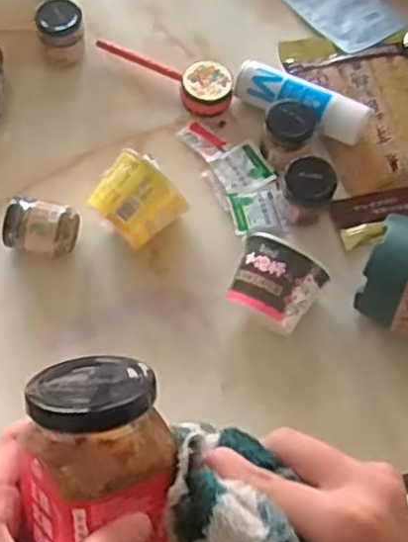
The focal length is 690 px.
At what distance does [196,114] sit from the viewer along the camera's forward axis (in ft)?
2.77

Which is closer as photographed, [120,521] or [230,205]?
[120,521]

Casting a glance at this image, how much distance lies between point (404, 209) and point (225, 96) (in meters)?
0.26

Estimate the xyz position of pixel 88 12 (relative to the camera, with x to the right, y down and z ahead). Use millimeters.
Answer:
(-157, -352, 899)

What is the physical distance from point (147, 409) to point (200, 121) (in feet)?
1.92

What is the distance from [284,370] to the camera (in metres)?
0.73

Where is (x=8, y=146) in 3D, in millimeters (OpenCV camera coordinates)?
(-239, -151, 822)

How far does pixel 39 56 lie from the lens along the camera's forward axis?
84.5cm

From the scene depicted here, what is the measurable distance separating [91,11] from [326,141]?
366 mm

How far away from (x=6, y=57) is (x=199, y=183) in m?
0.30

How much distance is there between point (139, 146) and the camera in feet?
2.73

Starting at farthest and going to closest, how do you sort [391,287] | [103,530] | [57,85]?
[57,85], [391,287], [103,530]

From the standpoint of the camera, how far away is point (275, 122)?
30.52 inches

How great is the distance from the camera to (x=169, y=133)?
0.84 meters

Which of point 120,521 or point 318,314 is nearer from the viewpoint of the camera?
point 120,521

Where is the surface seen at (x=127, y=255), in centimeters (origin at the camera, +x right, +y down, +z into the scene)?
(-8.6, -1.8, 77.4)

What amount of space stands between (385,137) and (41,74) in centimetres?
43.9

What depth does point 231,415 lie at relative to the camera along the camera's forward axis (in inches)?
27.41

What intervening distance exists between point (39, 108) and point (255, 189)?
0.29 metres

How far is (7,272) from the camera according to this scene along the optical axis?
75.3 cm

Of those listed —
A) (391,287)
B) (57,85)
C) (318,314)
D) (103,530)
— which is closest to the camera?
(103,530)

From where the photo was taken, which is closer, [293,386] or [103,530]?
[103,530]

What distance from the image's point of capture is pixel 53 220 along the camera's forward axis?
2.380 ft
